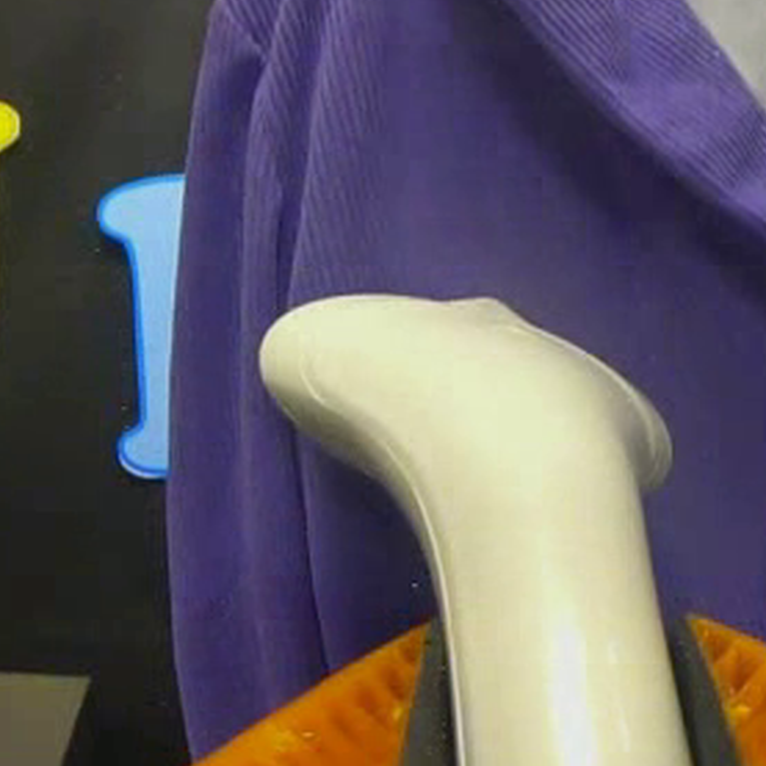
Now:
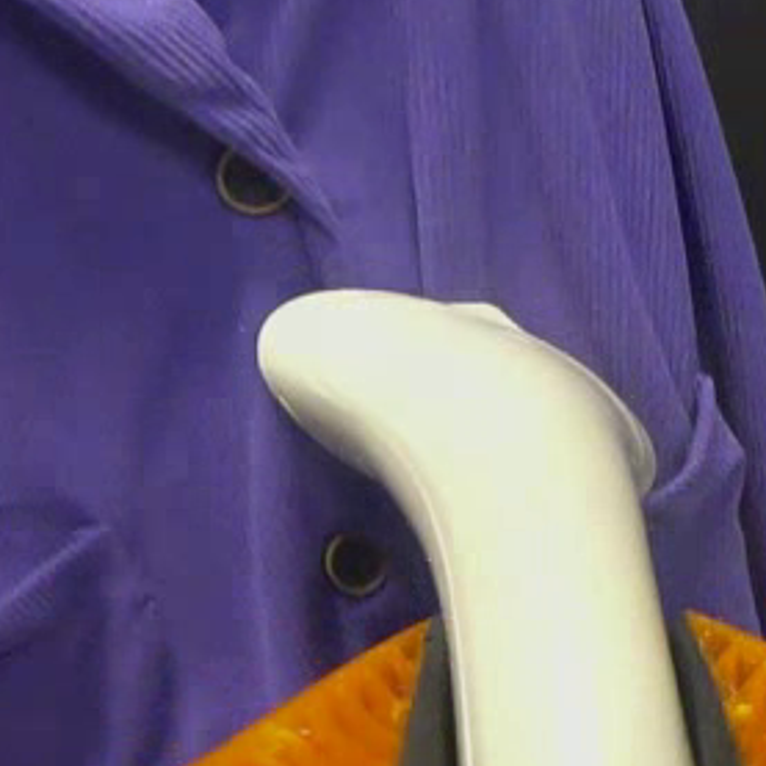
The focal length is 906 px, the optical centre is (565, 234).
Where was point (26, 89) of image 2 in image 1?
[705, 279]
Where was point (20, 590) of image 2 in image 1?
hidden
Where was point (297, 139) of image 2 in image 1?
out of view
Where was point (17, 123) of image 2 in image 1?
[697, 307]
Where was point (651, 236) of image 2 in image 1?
out of view
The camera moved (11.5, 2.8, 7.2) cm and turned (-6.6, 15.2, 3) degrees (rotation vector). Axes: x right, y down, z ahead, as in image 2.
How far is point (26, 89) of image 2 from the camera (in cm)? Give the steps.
Match in image 1: (705, 279)
Lens distortion: too large to triangulate
Depth by eye ≈ 21.3 cm
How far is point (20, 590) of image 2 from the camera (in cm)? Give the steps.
Match in image 1: hidden, so can't triangulate
Depth by eye ≈ 20.4 cm
